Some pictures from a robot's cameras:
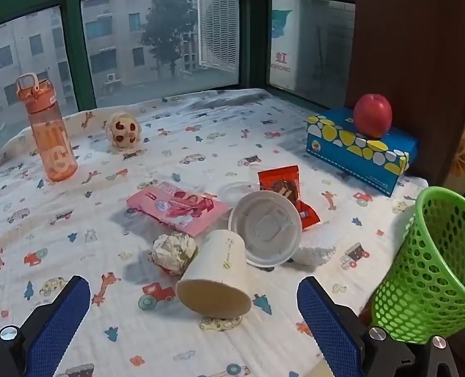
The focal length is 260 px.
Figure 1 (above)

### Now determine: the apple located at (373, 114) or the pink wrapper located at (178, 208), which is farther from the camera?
the apple

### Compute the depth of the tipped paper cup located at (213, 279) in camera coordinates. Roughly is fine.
226 mm

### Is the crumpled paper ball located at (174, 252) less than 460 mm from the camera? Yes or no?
yes

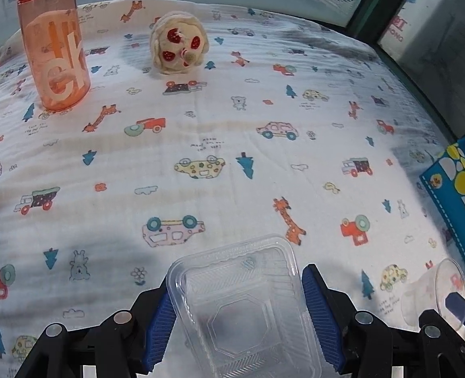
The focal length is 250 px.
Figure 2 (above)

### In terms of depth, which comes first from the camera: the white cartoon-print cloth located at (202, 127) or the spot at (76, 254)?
the spot at (76, 254)

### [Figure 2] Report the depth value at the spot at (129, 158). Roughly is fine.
236 mm

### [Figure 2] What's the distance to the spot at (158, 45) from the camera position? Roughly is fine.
271 mm

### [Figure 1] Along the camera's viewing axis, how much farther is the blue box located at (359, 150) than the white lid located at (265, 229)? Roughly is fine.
121 mm

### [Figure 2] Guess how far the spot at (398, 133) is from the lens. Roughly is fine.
367 mm

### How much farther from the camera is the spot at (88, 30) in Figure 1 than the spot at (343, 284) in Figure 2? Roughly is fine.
316 mm

